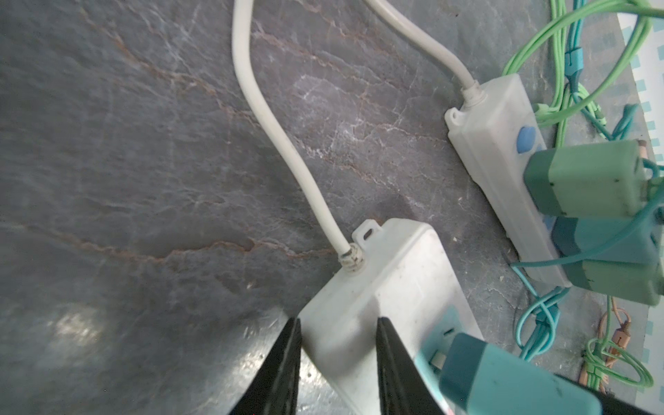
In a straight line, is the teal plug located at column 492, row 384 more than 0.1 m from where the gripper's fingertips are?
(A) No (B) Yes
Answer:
(A)
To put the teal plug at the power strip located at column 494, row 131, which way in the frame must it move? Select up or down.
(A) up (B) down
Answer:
(A)
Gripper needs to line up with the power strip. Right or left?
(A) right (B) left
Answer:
(A)
